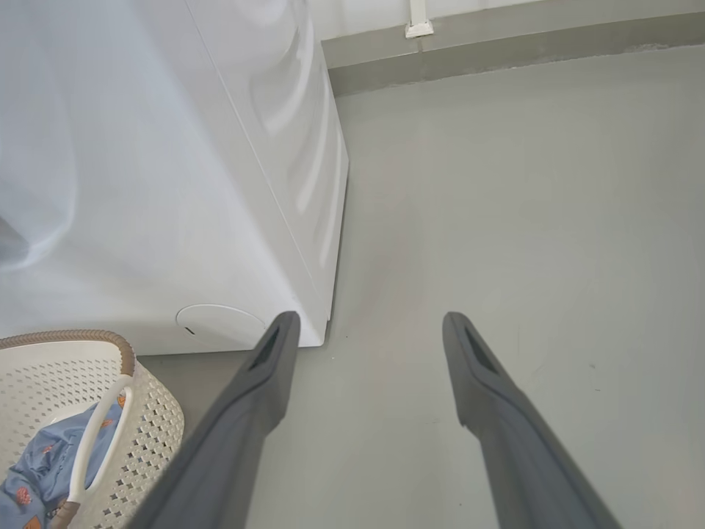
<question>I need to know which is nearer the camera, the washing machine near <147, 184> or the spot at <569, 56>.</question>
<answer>the washing machine near <147, 184></answer>
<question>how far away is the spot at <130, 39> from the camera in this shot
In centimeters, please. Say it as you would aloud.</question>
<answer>nineteen centimetres</answer>
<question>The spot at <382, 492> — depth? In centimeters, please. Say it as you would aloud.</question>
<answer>thirty-six centimetres</answer>
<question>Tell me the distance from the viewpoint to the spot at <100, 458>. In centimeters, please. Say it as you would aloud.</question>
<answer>thirty-four centimetres</answer>
